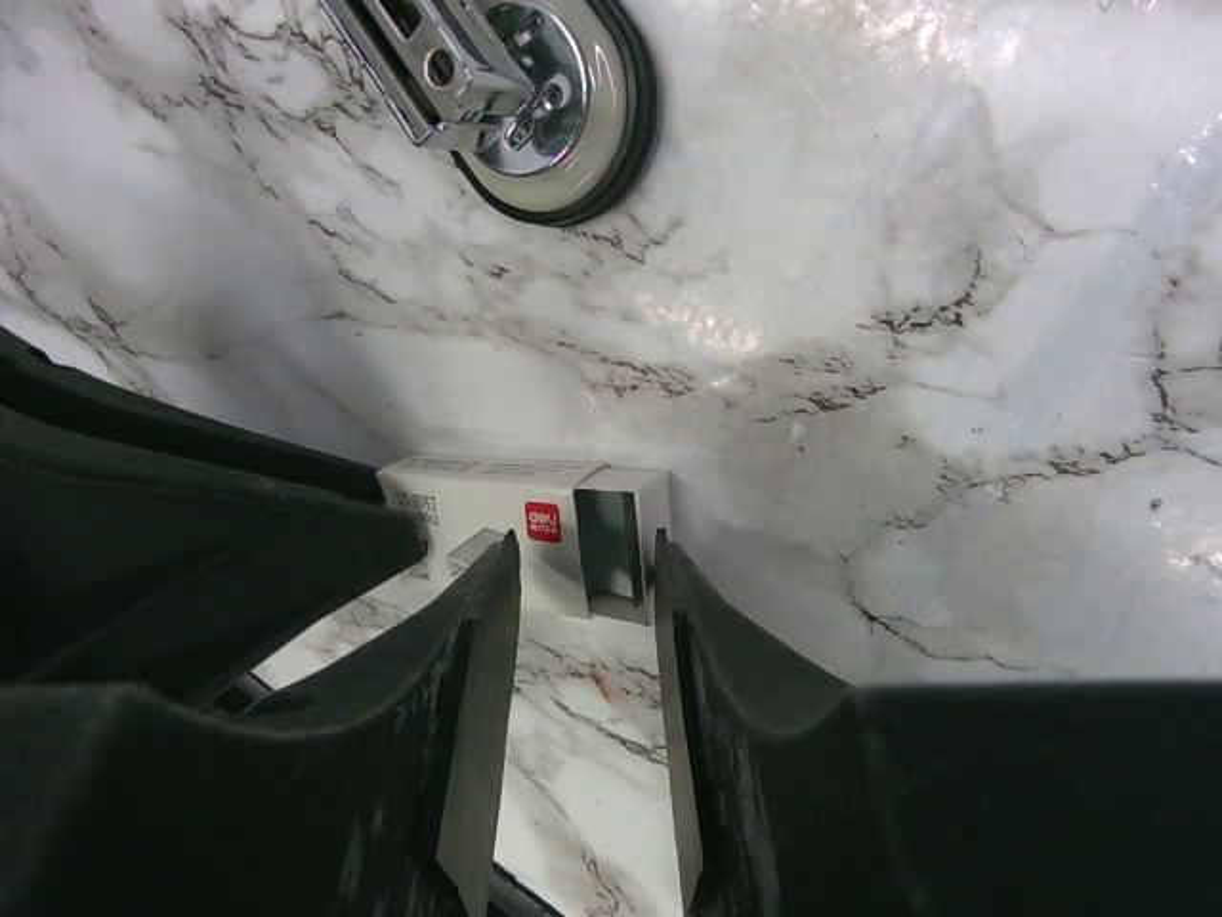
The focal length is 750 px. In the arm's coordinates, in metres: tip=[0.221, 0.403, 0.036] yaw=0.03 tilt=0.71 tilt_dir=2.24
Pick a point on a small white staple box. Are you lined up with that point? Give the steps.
Small white staple box: pixel (587, 520)
Where the gripper would land if lowered vertically: (596, 552)
Error right in the image: about -0.002 m
Error up in the image: about 0.007 m
Image right, in the arm's axes = (cos(yaw), sin(yaw)) = (cos(0.03), sin(0.03)) = (1.000, 0.030)
Image up, in the arm's axes = (-sin(yaw), cos(yaw)) = (-0.030, 1.000)
Move = error right * image right + error up * image up = -0.002 * (1.000, 0.030) + 0.007 * (-0.030, 1.000) = (-0.002, 0.007) m
Target = tip + move = (0.221, 0.403) + (-0.002, 0.007) = (0.219, 0.410) m
Distance to move = sqrt((-0.002)^2 + 0.007^2) = 0.007 m
Lined up (within 0.02 m)? 0.007 < 0.02, so yes
